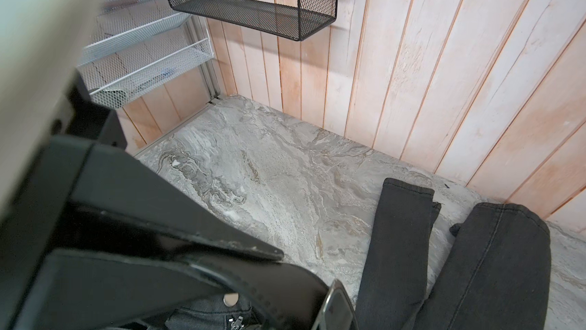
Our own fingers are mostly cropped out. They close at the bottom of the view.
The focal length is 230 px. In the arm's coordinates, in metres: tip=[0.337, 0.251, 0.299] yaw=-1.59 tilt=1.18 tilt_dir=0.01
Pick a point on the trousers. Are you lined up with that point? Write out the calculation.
Trousers: pixel (485, 295)
Where the gripper would land if lowered vertically: (302, 327)
Offset right in the picture ≈ 0.255 m
Offset up in the picture ≈ 0.097 m
Picture right, in the arm's axes = (cos(yaw), sin(yaw)) = (cos(-1.59), sin(-1.59)) = (-0.019, -1.000)
Picture up, in the arm's axes = (-sin(yaw), cos(yaw)) = (1.000, -0.019)
Move = offset right * picture right + offset up * picture up = 0.255 * (-0.019, -1.000) + 0.097 * (1.000, -0.019) = (0.092, -0.257) m
Target = tip + move = (0.337, 0.251) + (0.092, -0.257) = (0.429, -0.006) m
Length of the move = sqrt(0.092^2 + (-0.257)^2) = 0.273 m
Lined up (within 0.02 m)? 0.273 >= 0.02, so no
